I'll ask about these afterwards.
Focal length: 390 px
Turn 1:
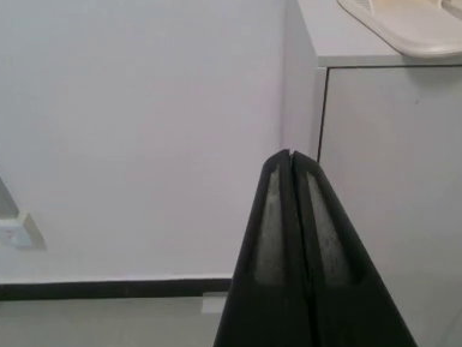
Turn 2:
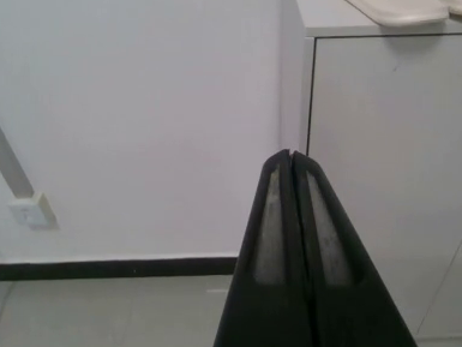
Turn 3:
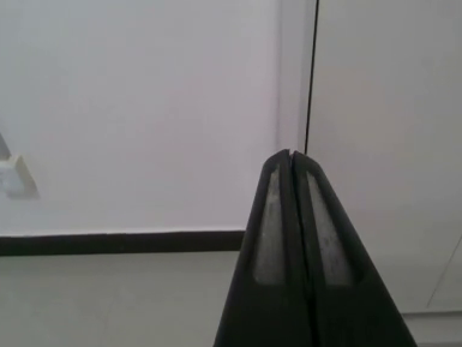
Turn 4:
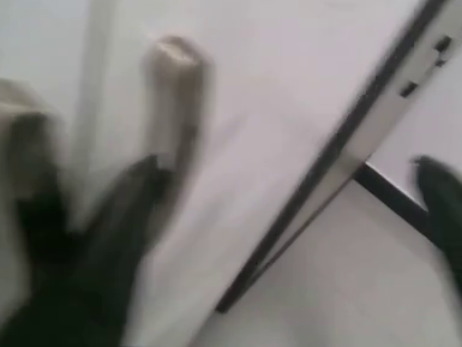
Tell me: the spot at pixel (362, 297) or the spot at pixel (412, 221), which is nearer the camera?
The spot at pixel (362, 297)
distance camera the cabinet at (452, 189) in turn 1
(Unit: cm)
36.3 centimeters
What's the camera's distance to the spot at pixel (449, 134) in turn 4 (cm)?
97.3 centimeters
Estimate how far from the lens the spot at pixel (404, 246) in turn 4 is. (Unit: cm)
106.6 centimeters
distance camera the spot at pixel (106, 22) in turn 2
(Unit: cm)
57.6 centimeters
